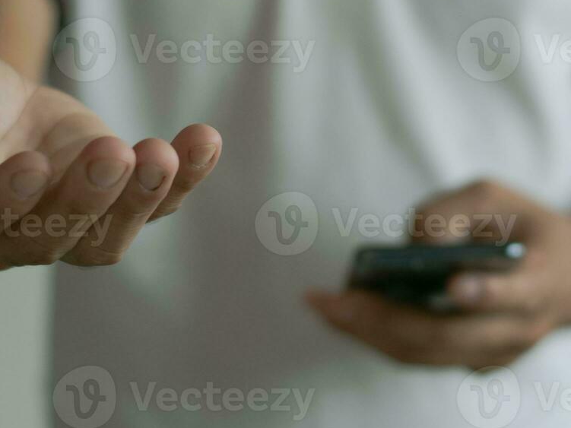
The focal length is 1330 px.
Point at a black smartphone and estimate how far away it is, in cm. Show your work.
Position in the image: (426, 269)
Opposite edges: (350, 280), (525, 255)
Size in pixels = √((525 - 350)² + (280 - 255)²) = 177 px
Actual size ≈ 10.0 cm
Depth = focal length × actual size / size in pixels = 1330 × 10.0 / 177 = 75.1 cm
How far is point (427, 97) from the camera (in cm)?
86.7
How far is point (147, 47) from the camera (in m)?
0.849
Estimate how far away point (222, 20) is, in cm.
85.4
